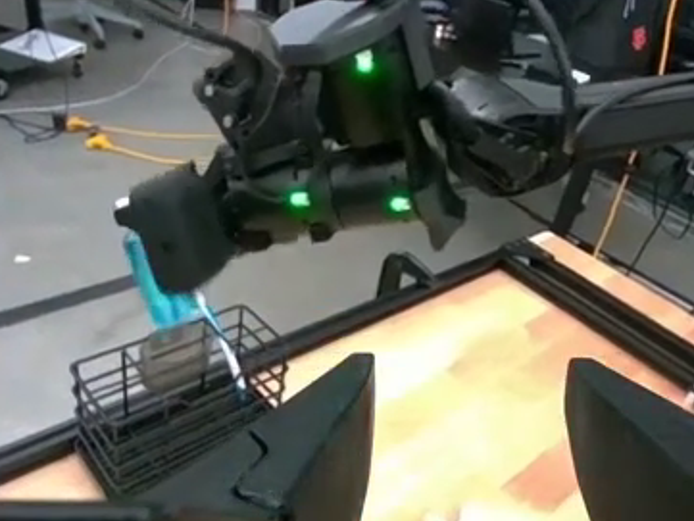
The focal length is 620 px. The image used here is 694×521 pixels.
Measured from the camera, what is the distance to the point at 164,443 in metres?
0.525

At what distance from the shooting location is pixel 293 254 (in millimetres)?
2412

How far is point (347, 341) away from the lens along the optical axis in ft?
2.296

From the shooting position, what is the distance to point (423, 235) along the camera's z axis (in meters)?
2.706

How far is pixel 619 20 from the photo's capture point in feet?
9.583

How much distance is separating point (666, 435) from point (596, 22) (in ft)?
11.224

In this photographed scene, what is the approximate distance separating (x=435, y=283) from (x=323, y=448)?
0.739 metres

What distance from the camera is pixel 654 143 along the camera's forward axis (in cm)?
39.9

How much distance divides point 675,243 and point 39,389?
113.34 inches

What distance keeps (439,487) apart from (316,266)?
1839mm

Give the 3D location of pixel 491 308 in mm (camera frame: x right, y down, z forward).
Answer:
(189, 63, 798)

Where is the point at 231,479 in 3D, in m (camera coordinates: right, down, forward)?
(-0.011, 0.022, 0.064)

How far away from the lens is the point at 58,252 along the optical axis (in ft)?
7.239

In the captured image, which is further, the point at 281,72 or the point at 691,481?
the point at 281,72

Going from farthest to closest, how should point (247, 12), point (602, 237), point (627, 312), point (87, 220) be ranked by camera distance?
1. point (247, 12)
2. point (602, 237)
3. point (87, 220)
4. point (627, 312)

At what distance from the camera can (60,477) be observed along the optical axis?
503mm

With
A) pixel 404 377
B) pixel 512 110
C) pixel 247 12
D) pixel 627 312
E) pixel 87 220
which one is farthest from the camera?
pixel 247 12

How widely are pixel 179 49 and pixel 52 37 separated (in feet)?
3.119

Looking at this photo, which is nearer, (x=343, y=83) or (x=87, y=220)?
(x=343, y=83)

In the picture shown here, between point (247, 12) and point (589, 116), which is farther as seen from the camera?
point (247, 12)

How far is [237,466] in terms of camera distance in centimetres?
6.7

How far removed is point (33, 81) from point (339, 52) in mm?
3587

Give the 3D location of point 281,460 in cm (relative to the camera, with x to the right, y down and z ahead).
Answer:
(-0.7, 2.2, 6.8)
